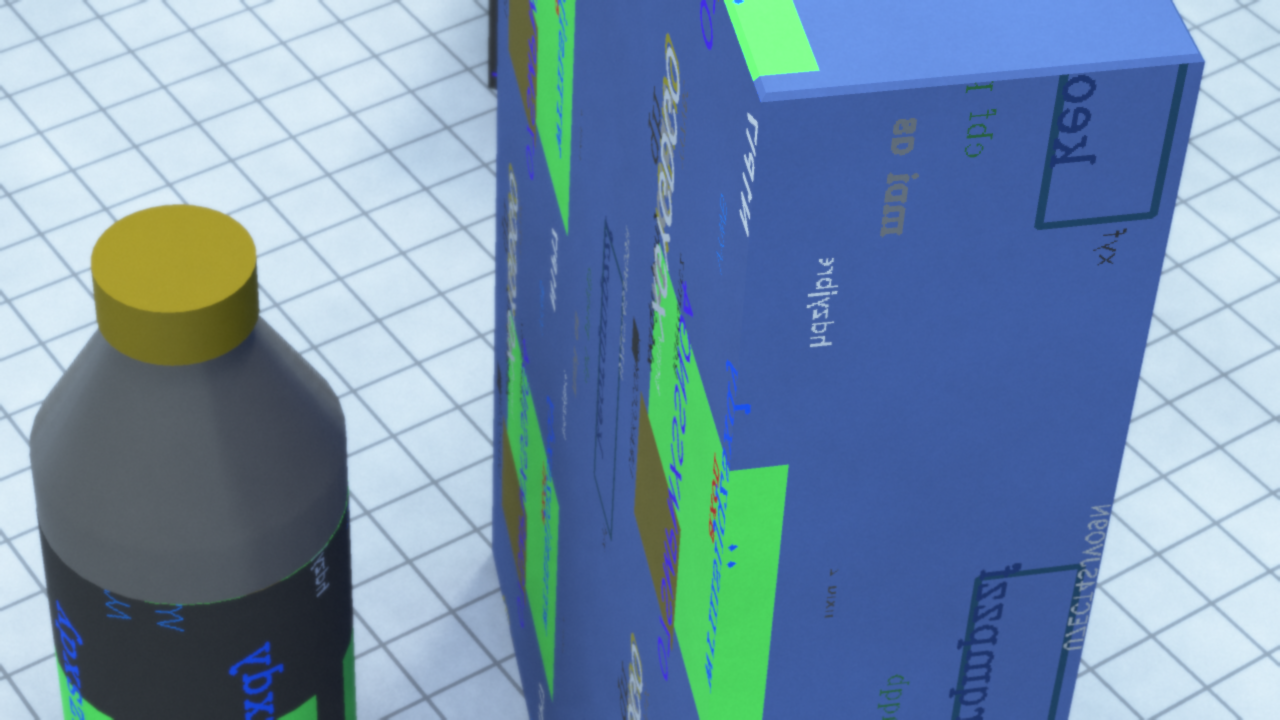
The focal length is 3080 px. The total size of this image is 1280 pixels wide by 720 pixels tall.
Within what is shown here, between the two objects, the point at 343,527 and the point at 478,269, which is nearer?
the point at 343,527

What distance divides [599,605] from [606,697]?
0.057ft

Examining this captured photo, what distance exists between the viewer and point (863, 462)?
429 mm

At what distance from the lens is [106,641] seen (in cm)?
59.1

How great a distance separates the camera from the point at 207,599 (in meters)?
0.578

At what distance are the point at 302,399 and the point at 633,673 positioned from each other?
0.310ft

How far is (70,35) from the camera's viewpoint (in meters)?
0.850

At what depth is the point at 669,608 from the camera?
48.4cm

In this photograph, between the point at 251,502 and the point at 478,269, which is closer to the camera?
the point at 251,502

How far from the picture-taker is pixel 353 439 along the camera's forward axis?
73.9 cm

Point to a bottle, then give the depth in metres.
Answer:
(193, 493), 0.566 metres

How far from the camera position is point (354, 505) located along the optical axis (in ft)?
2.371

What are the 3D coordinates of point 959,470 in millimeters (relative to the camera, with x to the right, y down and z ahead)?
(45, 16, 434)

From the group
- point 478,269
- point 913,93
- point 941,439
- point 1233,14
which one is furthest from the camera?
point 1233,14

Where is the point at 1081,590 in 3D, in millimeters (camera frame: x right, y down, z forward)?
(66, 34, 457)

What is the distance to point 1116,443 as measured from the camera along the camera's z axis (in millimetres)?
437

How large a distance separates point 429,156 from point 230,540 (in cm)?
26.4

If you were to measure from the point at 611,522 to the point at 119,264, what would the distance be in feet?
0.338
